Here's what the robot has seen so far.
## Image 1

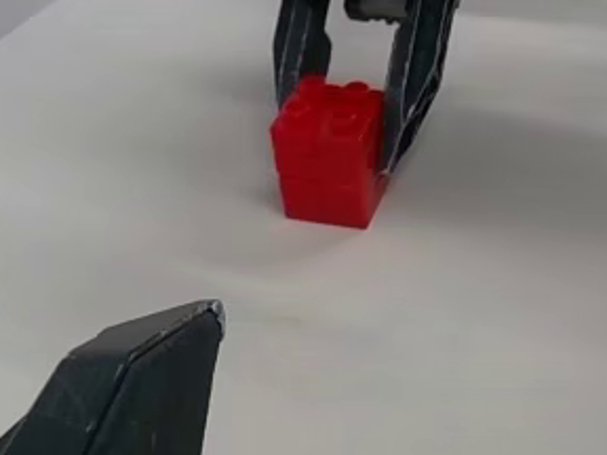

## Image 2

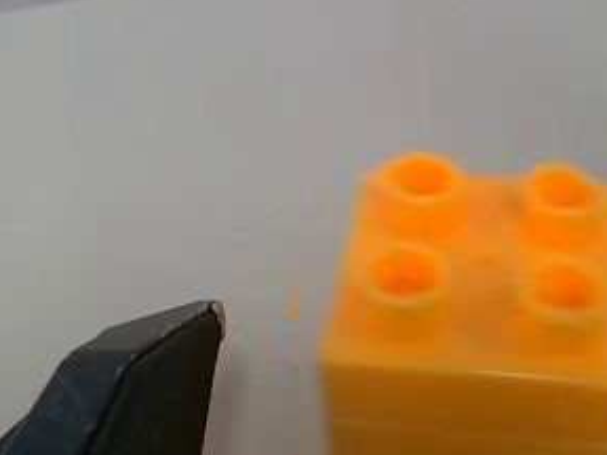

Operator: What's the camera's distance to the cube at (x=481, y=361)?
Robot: I'd say 79 mm.
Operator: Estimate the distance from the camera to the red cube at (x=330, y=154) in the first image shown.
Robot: I'd say 275 mm.
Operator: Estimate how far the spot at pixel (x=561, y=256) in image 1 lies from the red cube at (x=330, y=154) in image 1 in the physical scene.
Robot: Around 82 mm.
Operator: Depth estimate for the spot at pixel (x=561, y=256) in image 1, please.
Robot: 264 mm from the camera.
